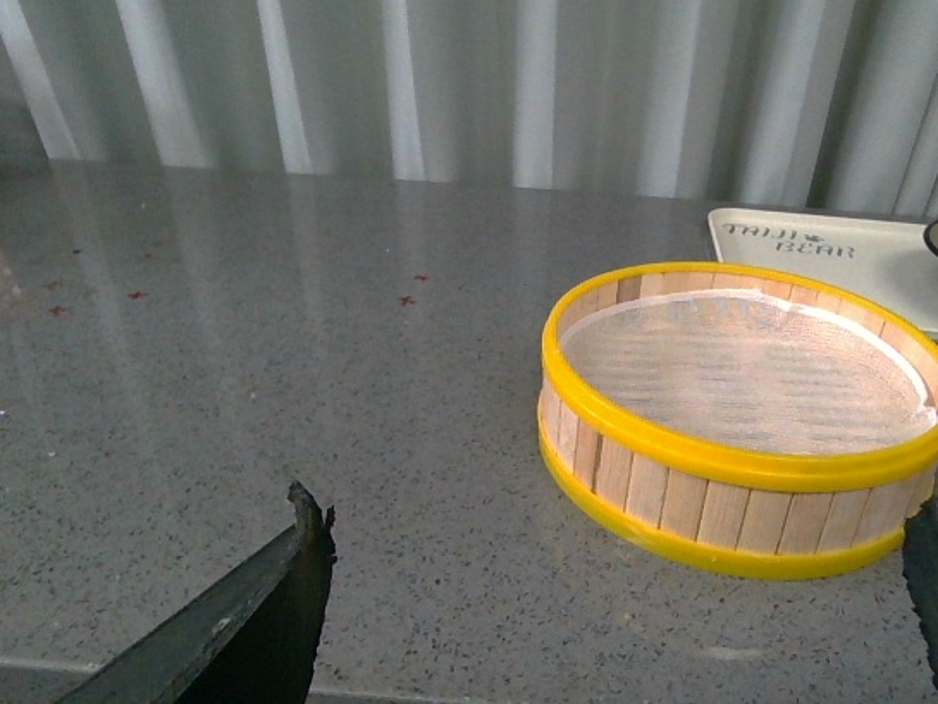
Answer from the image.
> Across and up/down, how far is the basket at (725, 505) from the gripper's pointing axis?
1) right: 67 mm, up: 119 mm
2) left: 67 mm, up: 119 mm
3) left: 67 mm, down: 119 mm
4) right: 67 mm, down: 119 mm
4
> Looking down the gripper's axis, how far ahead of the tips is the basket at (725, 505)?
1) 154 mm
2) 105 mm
1
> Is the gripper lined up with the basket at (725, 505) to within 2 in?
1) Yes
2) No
2
